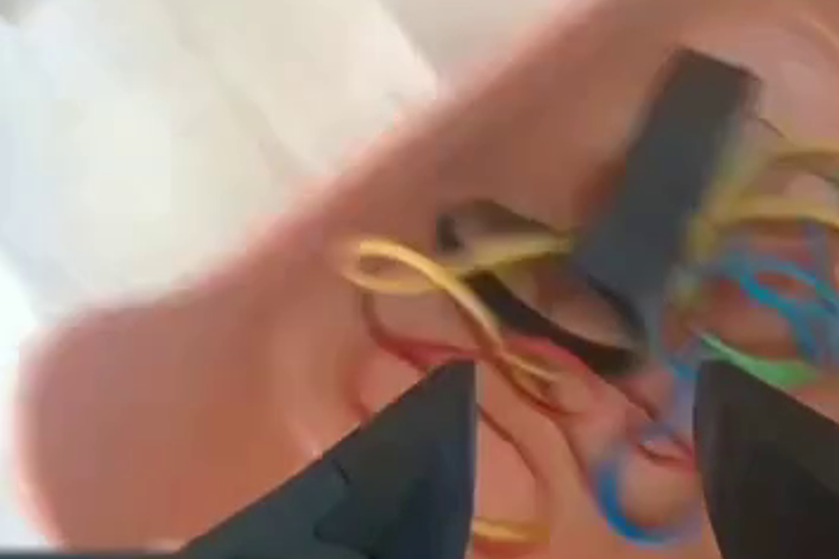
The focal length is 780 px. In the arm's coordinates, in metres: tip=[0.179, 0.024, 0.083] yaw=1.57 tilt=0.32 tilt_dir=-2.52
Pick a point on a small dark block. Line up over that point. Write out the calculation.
Small dark block: pixel (667, 190)
Where the gripper would land: (613, 307)
Error right in the picture ≈ 0.011 m
Error up in the picture ≈ 0.026 m
Picture right, in the arm's axes = (cos(yaw), sin(yaw)) = (cos(1.57), sin(1.57)) = (0.001, 1.000)
Picture up, in the arm's axes = (-sin(yaw), cos(yaw)) = (-1.000, 0.001)
Move = error right × picture right + error up × picture up = 0.011 × (0.001, 1.000) + 0.026 × (-1.000, 0.001) = (-0.026, 0.011) m
Goal = tip + move = (0.179, 0.024) + (-0.026, 0.011) = (0.153, 0.035) m
Length of the move = √((-0.026)² + 0.011²) = 0.028 m
Lined up before the move (within 0.02 m)? 0.028 ≥ 0.02, so no
